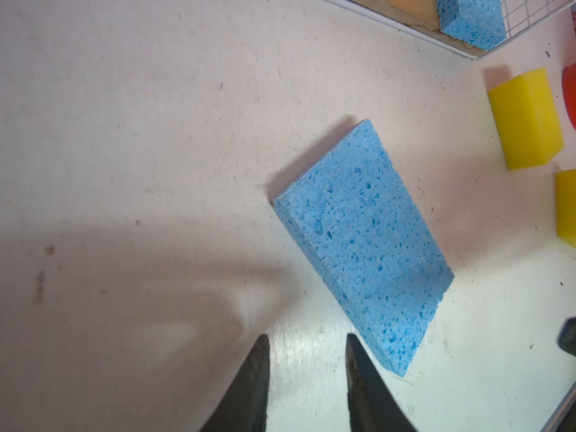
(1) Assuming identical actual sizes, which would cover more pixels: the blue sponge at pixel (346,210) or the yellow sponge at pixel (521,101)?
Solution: the blue sponge
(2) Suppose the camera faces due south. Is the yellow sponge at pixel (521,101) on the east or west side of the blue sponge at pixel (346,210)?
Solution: west
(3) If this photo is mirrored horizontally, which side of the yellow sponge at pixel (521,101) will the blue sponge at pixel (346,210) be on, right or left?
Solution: right
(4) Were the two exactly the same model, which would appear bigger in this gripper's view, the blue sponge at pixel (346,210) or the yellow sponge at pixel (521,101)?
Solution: the blue sponge
